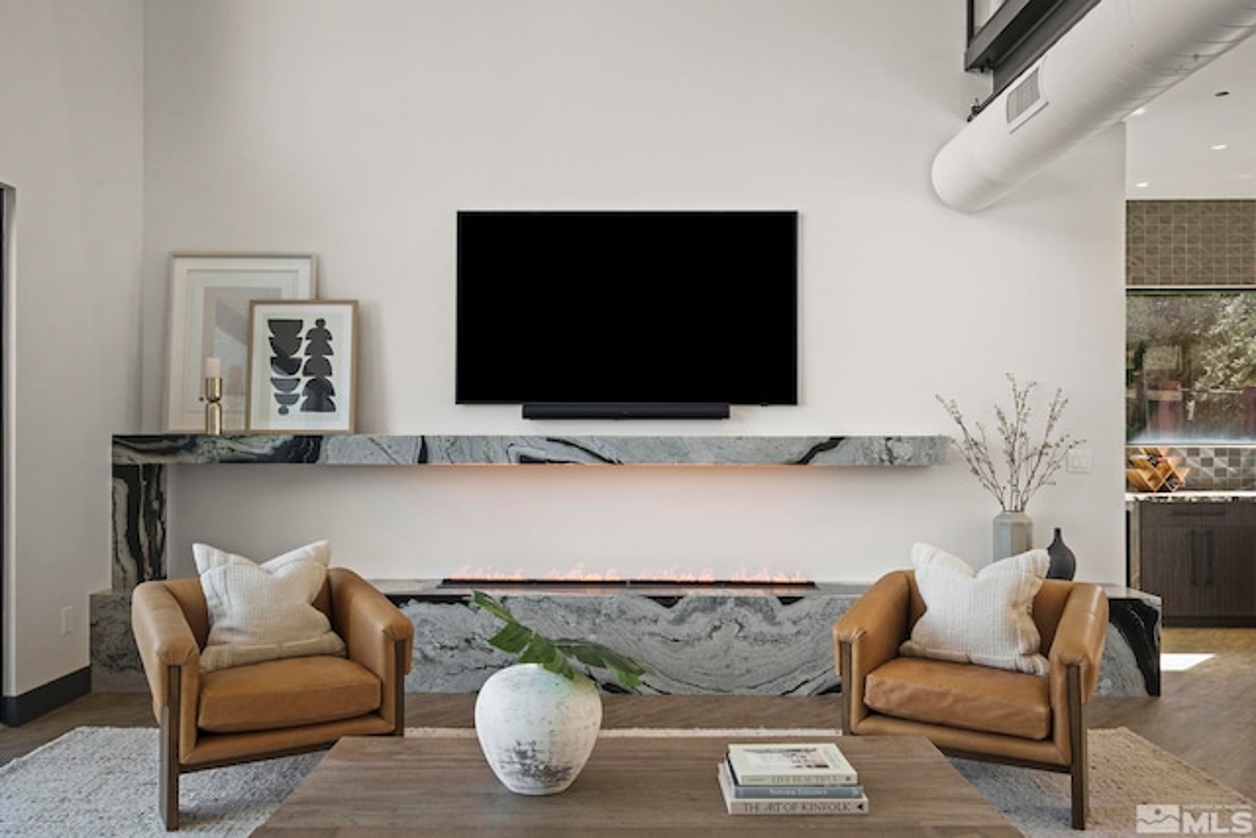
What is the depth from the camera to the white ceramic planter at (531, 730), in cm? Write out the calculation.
Edges: (536, 663), (536, 796)
Actual span across the line of sight ≈ 30.2 cm
Span in pixels = 796 - 663 = 133 px
Focal length ≈ 1060 px
Depth = focal length · actual span / span in pixels = 1060 · 30.2 / 133 = 240.7 cm
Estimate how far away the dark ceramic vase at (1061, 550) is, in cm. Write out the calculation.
Edges: (1060, 528), (1063, 581)
Actual span across the line of sight ≈ 24.4 cm
Span in pixels = √((1063 - 1060)² + (581 - 528)²) = 53 px
Depth = focal length · actual span / span in pixels = 1060 · 24.4 / 53 = 488.0 cm
